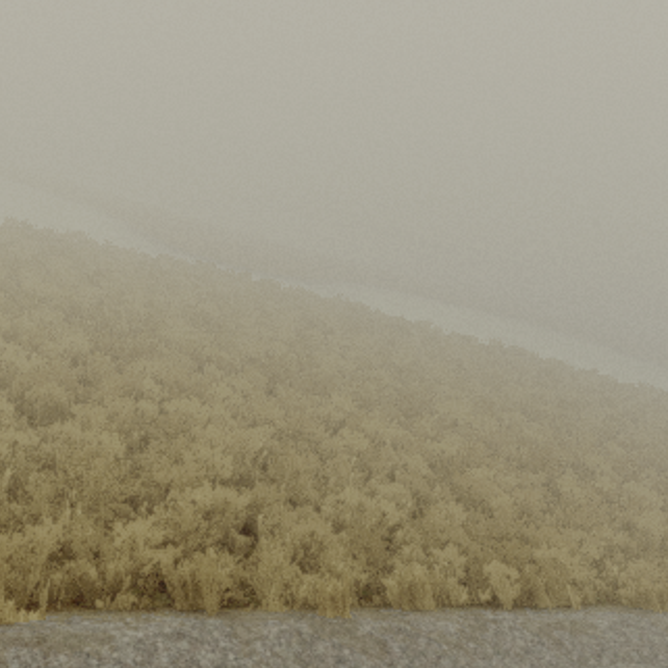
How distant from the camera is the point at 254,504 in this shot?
7.99 metres

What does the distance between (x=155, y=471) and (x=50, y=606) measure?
2.37 meters

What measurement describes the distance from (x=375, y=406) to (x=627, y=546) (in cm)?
540

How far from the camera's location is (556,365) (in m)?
29.2

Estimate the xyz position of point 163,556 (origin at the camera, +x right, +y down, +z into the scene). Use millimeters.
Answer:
(-1597, 2086, 6124)

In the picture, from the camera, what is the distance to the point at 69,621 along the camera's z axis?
4.96 m

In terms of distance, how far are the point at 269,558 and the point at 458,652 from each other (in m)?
1.98

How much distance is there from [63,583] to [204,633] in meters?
1.46

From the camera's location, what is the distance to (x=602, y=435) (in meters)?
17.7

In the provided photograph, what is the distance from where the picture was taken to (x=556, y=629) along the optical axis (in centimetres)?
675

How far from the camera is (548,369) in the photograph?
25.4m

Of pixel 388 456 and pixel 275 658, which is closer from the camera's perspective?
pixel 275 658

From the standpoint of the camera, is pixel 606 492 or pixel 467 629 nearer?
pixel 467 629

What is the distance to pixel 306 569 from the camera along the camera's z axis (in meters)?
7.16

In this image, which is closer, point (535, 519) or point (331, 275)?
point (535, 519)

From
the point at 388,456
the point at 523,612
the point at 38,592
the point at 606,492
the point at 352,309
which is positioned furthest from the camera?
the point at 352,309

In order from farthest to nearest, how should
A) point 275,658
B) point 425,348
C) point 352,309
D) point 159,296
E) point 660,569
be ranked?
point 352,309 → point 425,348 → point 159,296 → point 660,569 → point 275,658

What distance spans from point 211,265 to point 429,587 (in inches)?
942

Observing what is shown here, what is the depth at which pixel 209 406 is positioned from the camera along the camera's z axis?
1036cm

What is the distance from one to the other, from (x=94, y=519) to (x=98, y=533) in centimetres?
57

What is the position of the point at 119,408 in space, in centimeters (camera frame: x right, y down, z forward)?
(-306, 108, 933)
